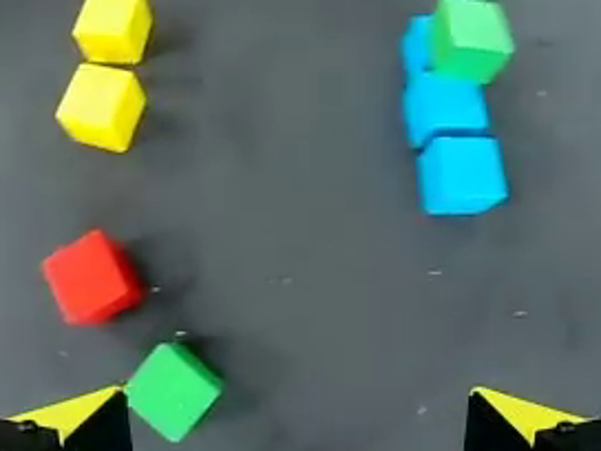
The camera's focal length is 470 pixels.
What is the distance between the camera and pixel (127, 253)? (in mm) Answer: Approximately 211mm
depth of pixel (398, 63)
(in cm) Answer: Approximately 24.4cm
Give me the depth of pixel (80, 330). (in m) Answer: Approximately 0.201m
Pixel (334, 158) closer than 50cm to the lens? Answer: Yes
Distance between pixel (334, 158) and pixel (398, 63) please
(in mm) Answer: Approximately 70mm
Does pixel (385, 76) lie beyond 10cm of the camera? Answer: Yes
